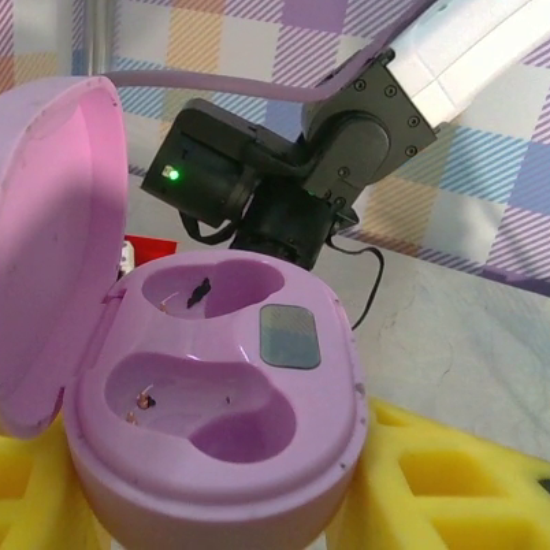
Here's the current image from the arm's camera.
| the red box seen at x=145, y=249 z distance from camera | 56.7 cm |
